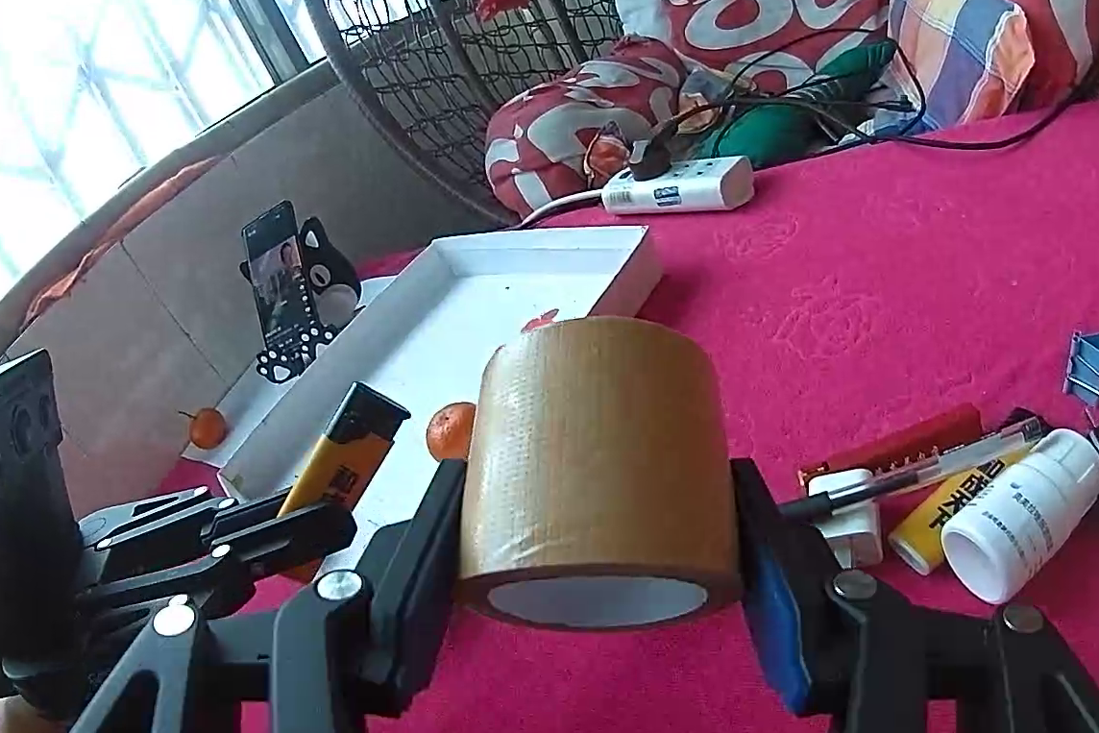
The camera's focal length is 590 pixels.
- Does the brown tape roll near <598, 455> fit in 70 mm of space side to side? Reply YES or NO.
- YES
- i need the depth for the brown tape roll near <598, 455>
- 3.6 in
